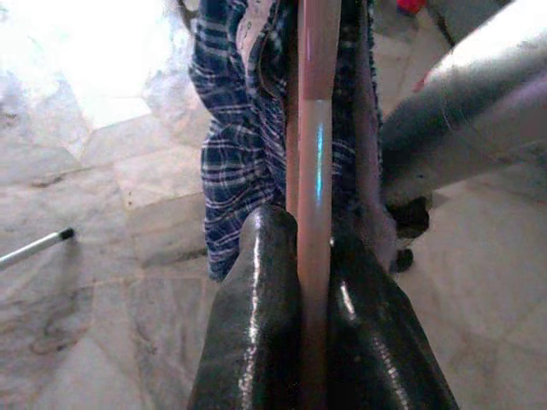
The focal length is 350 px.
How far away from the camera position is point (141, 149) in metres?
0.887

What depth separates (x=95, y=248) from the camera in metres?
0.784

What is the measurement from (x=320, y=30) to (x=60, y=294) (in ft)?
2.818

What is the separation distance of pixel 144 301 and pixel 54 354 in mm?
198

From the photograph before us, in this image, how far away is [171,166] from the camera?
862 millimetres

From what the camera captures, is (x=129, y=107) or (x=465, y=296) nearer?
(x=465, y=296)

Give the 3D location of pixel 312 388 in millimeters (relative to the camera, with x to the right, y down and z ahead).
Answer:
(6, 33, 61)

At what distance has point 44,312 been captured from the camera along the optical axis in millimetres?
728

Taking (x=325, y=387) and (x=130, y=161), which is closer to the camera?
(x=325, y=387)

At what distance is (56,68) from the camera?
1.024 meters

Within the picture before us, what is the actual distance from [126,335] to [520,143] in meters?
0.735

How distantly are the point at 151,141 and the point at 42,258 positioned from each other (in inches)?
14.66

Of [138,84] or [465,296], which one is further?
[138,84]

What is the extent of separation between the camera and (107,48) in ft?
3.447

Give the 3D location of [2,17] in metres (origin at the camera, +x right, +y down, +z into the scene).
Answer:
(-0.903, -0.609, 1.135)

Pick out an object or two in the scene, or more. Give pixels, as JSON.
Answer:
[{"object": "pale pink hanger", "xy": [314, 153]}, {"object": "blue plaid cloth", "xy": [226, 162]}]

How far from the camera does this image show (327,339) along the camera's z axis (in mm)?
61

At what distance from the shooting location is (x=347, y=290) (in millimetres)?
61
